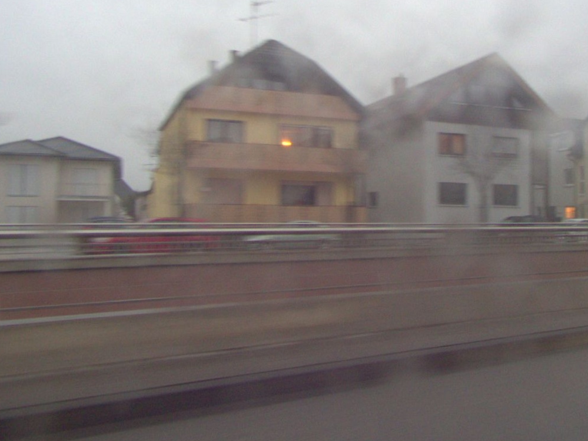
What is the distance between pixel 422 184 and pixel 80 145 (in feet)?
98.6

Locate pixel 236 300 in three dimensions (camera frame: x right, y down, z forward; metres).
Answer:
(-1.39, 1.86, 14.20)

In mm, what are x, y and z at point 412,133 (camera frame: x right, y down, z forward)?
(6808, -4814, 32870)

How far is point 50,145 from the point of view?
44.6 metres

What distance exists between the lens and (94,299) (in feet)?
41.6

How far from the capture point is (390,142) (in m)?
35.4

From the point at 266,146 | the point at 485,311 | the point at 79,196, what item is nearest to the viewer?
the point at 485,311

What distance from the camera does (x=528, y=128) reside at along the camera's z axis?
113 feet

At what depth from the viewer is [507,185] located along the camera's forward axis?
34054 mm

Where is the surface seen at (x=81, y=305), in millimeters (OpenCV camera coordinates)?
(-4523, 1728, 12606)

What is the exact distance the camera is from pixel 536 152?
34.6 metres

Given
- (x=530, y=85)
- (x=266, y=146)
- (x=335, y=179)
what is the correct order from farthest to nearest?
(x=530, y=85) > (x=335, y=179) > (x=266, y=146)

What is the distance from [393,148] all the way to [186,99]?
540 inches

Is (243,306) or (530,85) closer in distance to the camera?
(243,306)

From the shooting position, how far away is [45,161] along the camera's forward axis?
146 ft

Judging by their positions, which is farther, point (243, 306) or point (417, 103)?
point (417, 103)

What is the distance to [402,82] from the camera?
40.3m

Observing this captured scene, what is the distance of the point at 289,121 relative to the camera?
97.0 feet

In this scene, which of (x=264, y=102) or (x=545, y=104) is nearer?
(x=264, y=102)

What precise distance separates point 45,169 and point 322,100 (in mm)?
25400

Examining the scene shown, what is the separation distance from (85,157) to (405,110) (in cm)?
2770

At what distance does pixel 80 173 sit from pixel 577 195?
1526 inches

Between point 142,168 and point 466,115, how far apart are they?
22.1m
